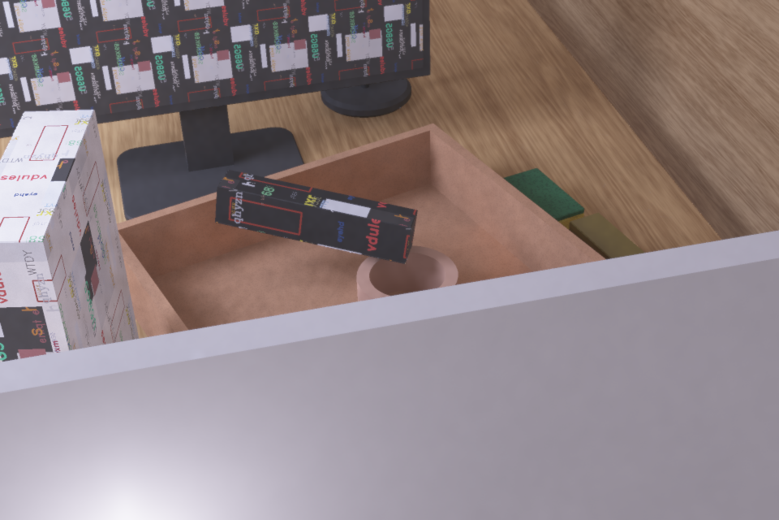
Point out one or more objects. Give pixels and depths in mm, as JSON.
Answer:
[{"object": "box", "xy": [316, 216], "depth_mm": 1214}]

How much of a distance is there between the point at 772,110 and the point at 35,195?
0.815m

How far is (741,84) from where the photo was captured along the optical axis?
1388 mm

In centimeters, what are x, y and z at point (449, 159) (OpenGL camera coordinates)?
(6.8, 11.3, -137.6)

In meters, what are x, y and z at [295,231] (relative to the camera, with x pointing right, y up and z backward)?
(-0.094, 0.028, -1.228)

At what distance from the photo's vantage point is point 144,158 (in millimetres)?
1492

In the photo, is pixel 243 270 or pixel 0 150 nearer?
pixel 243 270

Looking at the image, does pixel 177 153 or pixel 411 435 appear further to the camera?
pixel 177 153

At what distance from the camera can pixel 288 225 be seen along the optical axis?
1226 mm

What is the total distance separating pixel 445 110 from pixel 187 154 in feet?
1.148

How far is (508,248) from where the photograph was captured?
4.339 ft

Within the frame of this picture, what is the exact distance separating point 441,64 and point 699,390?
115.5 cm

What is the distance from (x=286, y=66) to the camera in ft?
4.613

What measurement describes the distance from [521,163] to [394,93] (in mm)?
217

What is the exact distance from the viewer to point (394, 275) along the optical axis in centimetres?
125.7

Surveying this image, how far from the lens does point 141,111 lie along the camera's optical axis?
1393 millimetres

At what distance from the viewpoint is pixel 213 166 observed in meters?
1.468

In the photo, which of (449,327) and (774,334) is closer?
(449,327)
